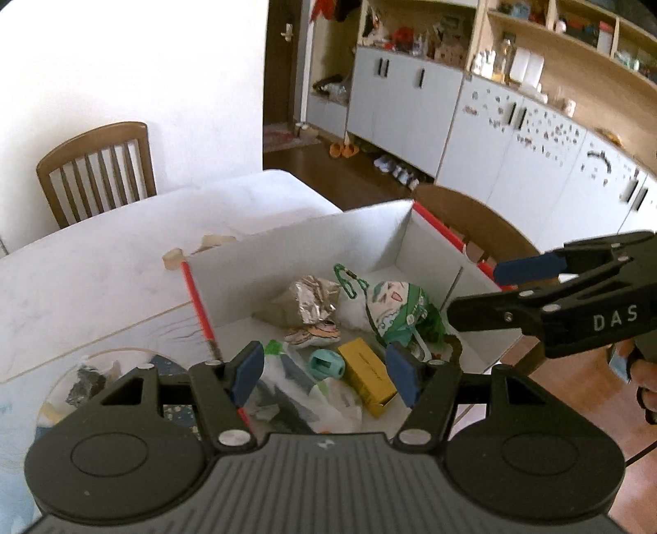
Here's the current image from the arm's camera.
A straight line from the spot at pixel (x=513, y=245) to the yellow carton at pixel (x=368, y=376) would be 41.8 centimeters long.
From the green-and-white plush toy at pixel (x=396, y=308) to the crumpled foil wrapper at pixel (x=308, y=304) it is 8.7 centimeters.
The camera sees the green-and-white plush toy at pixel (x=396, y=308) at a depth of 29.8 centimeters.
Seen from the camera, of the yellow carton at pixel (x=368, y=376) and the spot at pixel (x=368, y=160) the further one is the spot at pixel (x=368, y=160).
Ranking the crumpled foil wrapper at pixel (x=308, y=304) and the spot at pixel (x=367, y=49) by depth, the farther comes out as the spot at pixel (x=367, y=49).
In camera coordinates, the spot at pixel (x=474, y=50) has a depth of 132.1 centimeters.
